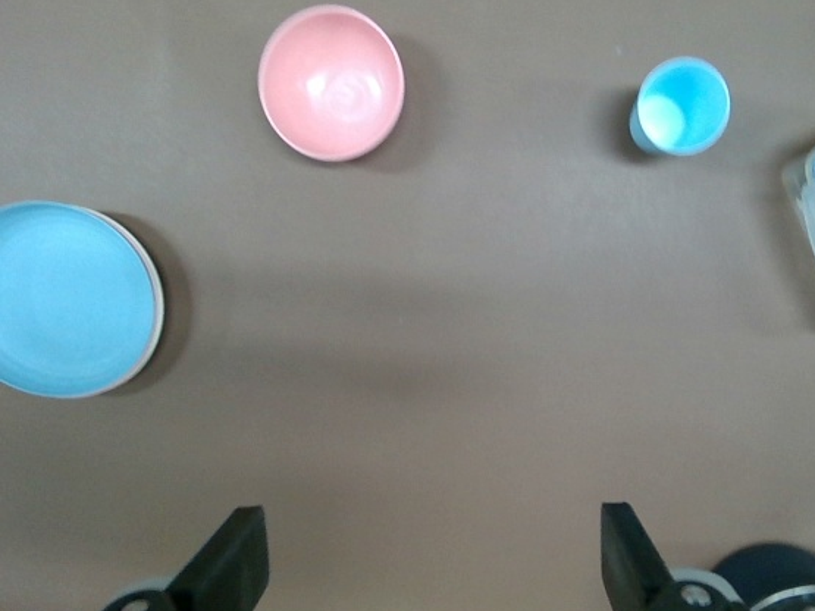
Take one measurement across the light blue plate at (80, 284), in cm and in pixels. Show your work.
True size ~ 19.3 cm
Edge pixels: (81, 209), (81, 395)
Size in pixels = 395 - 209 = 186 px
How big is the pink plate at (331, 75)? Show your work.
True size ~ 13.4 cm
Edge pixels: (277, 29), (385, 137)
Size in pixels = sqrt((385 - 277)**2 + (137 - 29)**2) = 153 px
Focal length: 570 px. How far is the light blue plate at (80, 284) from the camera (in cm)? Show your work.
Distance from the camera = focal length * true size / size in pixels = 570 * 19.3 / 186 = 59.1 cm
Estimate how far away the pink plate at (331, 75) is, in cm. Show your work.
Distance from the camera = focal length * true size / size in pixels = 570 * 13.4 / 153 = 49.9 cm
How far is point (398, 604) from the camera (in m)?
0.636
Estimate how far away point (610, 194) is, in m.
0.568
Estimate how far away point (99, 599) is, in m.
0.652
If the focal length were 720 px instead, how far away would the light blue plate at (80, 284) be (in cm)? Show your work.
Distance from the camera = focal length * true size / size in pixels = 720 * 19.3 / 186 = 74.7 cm
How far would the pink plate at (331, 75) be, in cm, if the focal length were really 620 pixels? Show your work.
Distance from the camera = focal length * true size / size in pixels = 620 * 13.4 / 153 = 54.3 cm
